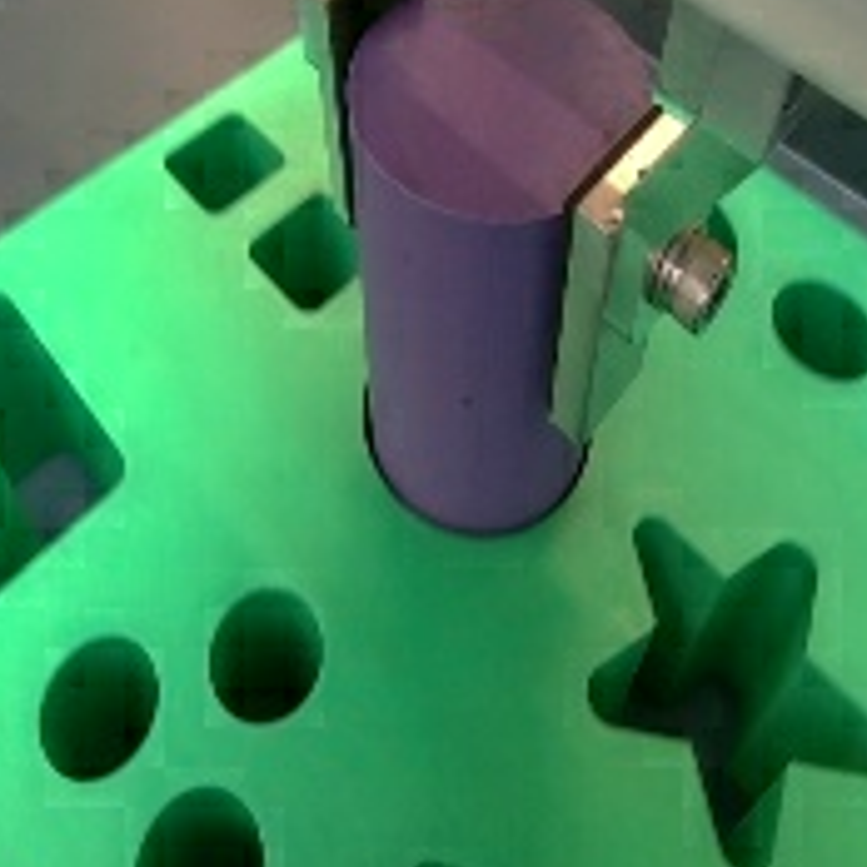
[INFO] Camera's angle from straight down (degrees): 38°
